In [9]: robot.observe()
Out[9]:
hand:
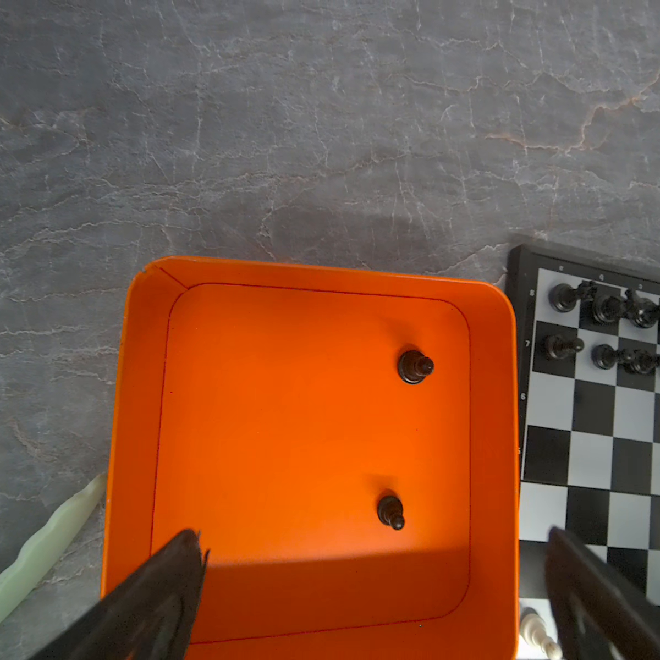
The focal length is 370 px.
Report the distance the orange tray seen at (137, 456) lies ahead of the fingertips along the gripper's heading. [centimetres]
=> Something like 7 cm.
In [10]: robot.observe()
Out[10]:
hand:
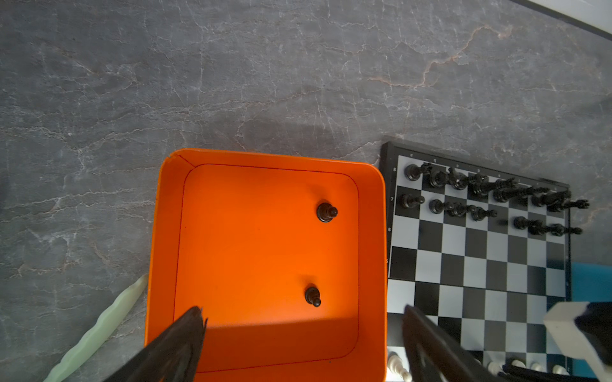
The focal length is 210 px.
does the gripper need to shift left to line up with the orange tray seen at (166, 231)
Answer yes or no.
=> Yes.
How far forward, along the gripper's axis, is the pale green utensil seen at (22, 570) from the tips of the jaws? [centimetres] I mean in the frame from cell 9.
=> Looks like 4 cm.
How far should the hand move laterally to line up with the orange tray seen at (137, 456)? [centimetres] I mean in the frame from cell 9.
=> Should be 11 cm left.
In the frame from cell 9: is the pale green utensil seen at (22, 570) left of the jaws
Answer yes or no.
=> Yes.
